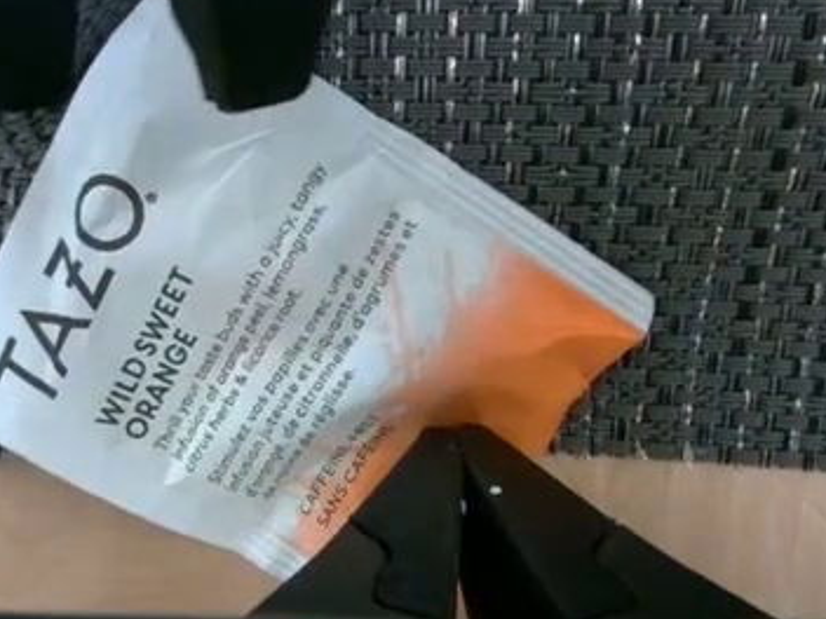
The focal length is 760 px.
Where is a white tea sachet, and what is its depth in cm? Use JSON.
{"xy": [238, 296], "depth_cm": 11.0}
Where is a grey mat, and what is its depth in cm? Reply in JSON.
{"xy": [822, 155], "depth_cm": 11.6}
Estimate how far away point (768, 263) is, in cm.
11.4
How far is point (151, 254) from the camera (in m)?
0.110
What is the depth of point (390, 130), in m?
0.109
